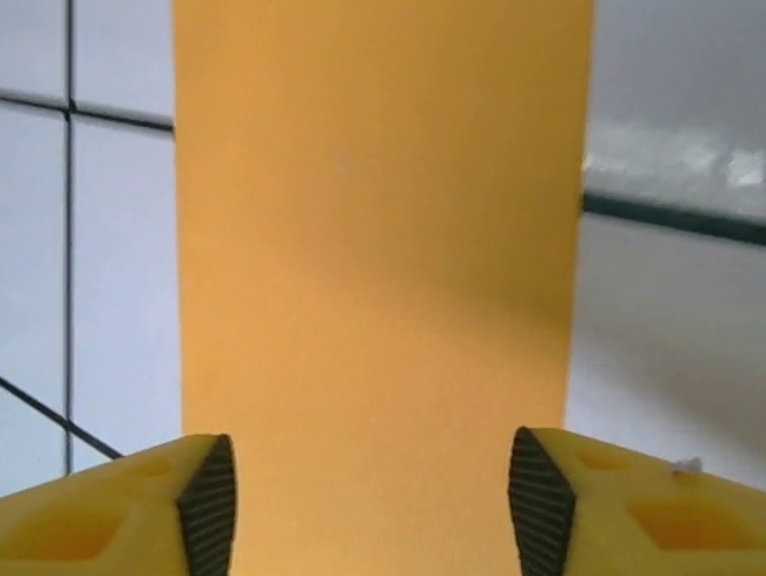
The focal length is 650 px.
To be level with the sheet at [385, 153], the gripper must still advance 53 mm.
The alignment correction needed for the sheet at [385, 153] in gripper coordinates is 3 mm right and 28 mm up.
